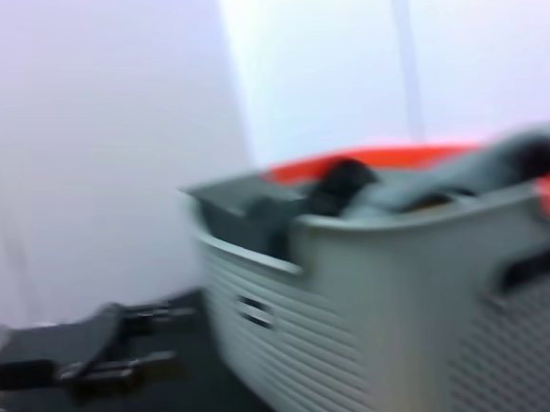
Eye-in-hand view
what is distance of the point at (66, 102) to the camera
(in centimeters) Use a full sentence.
Along the camera's viewing axis, the point at (66, 102) is 77.5 centimetres out.
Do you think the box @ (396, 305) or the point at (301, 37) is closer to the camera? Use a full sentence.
Of the two, the box @ (396, 305) and the point at (301, 37), the one nearest the camera is the box @ (396, 305).
